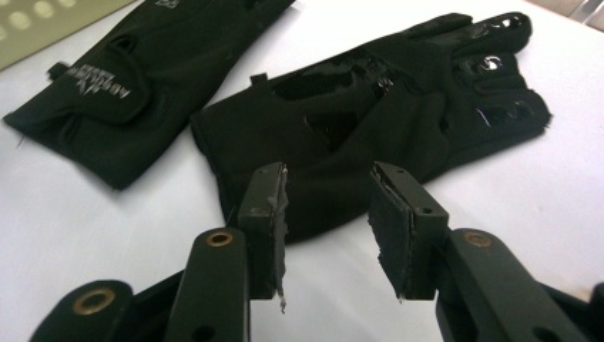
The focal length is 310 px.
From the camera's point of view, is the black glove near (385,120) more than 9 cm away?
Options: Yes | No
Yes
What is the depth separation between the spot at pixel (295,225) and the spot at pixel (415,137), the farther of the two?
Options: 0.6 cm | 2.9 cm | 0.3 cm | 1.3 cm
2.9 cm
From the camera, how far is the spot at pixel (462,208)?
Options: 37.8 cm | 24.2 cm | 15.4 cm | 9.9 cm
15.4 cm
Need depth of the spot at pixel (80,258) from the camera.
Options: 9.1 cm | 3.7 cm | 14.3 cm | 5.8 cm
14.3 cm
